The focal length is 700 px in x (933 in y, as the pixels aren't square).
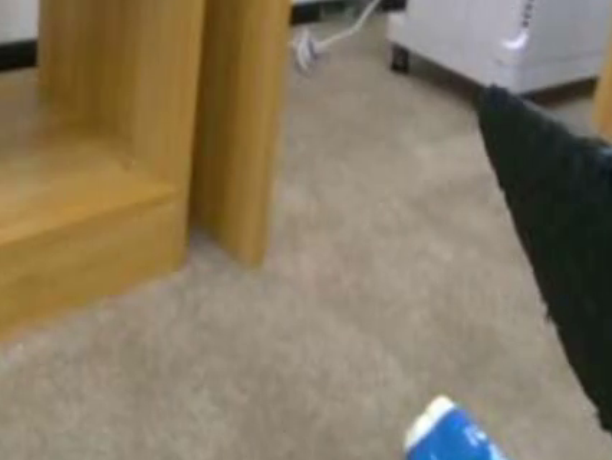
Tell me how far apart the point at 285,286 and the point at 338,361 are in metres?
0.118

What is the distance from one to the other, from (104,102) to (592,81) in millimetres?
1171

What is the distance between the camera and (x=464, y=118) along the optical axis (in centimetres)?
144.5

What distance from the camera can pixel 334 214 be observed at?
41.27 inches

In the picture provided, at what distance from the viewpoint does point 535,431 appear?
0.783 metres

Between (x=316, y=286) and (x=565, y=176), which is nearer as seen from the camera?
(x=565, y=176)

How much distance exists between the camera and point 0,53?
3.946ft

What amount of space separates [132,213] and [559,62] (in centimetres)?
102.8

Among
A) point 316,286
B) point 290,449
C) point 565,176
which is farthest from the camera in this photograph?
point 316,286

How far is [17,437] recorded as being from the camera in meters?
0.616

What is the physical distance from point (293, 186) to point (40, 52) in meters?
0.418

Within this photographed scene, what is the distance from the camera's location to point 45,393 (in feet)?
2.177

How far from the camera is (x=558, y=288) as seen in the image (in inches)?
4.62

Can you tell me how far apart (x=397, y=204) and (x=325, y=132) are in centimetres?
21.8

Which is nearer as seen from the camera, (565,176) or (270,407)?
(565,176)

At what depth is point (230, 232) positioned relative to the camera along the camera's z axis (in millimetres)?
893

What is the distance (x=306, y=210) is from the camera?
40.92 inches

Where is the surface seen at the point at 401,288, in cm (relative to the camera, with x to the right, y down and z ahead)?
(11.4, 5.3, 93.8)

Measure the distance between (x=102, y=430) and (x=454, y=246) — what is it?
1.874 ft

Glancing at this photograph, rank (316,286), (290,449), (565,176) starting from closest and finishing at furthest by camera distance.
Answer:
(565,176)
(290,449)
(316,286)

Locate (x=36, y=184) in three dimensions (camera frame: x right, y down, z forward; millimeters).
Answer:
(-311, -37, 763)

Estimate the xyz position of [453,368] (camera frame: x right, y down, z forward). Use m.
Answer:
(0.155, 0.112, 0.834)

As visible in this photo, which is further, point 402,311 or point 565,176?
point 402,311
